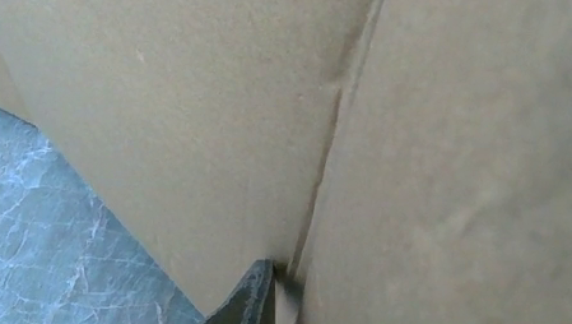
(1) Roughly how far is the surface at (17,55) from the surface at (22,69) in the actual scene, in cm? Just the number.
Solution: 0.9
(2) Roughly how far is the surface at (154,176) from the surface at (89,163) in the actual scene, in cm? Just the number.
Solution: 6.9
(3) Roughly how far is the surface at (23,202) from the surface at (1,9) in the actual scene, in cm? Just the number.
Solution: 11.4
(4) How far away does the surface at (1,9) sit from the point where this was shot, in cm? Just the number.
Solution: 20.9
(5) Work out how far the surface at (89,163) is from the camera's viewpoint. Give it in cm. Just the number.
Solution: 24.4
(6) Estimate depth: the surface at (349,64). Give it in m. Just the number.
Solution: 0.098
